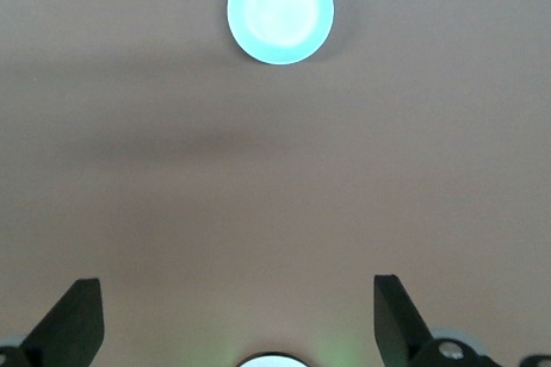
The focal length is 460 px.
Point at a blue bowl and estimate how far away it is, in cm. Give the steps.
Location: (280, 10)
Opposite edges: (228, 10), (333, 10)
Span in the image = 333 - 228 = 105 px
Physical span ≈ 12.2 cm
Depth = focal length * physical span / span in the image = 460 * 12.2 / 105 = 53.4 cm
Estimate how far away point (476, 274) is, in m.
0.638
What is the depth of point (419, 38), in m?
0.554
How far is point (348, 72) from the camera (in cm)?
57.1
